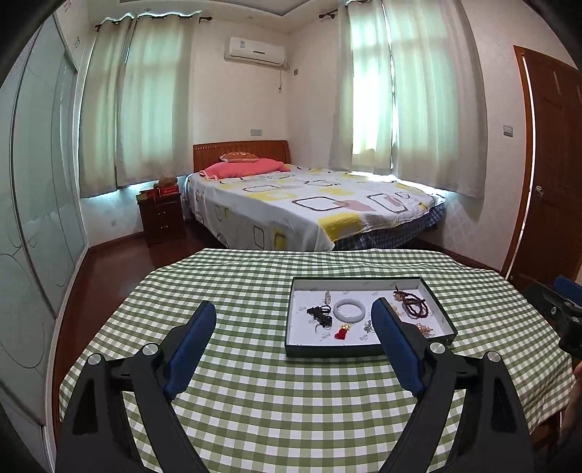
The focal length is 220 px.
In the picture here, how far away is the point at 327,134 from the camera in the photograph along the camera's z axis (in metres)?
2.40

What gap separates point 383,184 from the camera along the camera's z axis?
170.1 cm

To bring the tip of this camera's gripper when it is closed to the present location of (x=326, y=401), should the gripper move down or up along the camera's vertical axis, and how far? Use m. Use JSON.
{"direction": "down", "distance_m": 0.198}

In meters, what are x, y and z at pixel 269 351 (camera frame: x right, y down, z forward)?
(-0.044, 0.190, 0.362)

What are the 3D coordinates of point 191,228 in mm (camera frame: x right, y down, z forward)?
(-1173, -172, 2367)

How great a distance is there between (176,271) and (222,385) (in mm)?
415

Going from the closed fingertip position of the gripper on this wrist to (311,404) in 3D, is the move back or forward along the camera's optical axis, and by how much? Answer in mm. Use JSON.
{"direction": "forward", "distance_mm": 133}

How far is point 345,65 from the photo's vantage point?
1.76 m

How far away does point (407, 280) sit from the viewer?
1.669 ft

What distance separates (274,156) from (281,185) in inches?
62.91

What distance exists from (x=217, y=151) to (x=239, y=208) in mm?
1572

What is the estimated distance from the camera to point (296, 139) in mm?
2832

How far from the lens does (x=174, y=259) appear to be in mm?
1722

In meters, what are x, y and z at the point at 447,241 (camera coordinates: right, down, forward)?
(1.353, -0.020, 1.634)

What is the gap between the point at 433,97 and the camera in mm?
1263

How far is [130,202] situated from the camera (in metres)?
1.94

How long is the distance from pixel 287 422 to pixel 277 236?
31.45 inches

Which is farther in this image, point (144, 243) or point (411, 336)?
point (144, 243)

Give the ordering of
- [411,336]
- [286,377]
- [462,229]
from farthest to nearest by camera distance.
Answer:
1. [462,229]
2. [286,377]
3. [411,336]

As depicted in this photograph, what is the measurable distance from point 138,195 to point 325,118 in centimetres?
222.0

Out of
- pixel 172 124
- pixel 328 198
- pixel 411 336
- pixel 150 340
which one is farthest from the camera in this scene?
pixel 172 124

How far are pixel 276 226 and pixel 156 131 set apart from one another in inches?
78.60

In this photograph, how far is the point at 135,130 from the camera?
1653mm

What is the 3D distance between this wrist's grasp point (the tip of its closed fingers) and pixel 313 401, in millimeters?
243

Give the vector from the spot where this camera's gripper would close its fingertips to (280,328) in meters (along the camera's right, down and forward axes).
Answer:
(-0.028, 0.131, 0.286)

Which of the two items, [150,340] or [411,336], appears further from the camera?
[150,340]

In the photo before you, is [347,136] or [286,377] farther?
[347,136]
